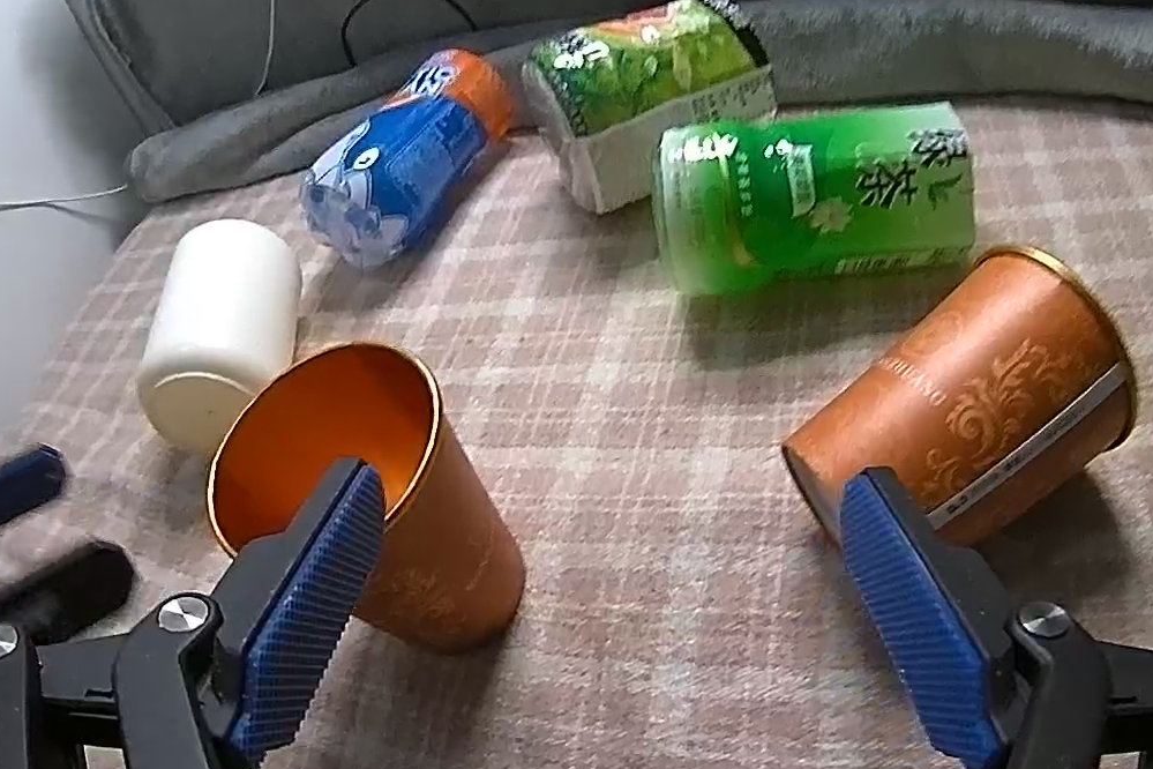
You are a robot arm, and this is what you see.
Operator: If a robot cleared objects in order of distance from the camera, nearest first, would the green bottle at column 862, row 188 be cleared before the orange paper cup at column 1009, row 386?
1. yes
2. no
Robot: 2
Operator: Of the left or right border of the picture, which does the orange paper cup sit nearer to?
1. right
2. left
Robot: 1
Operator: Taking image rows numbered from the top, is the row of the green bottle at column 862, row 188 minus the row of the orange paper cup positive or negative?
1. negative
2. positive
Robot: 1
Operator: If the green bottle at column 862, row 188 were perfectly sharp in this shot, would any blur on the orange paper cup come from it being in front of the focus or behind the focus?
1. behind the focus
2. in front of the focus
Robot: 2
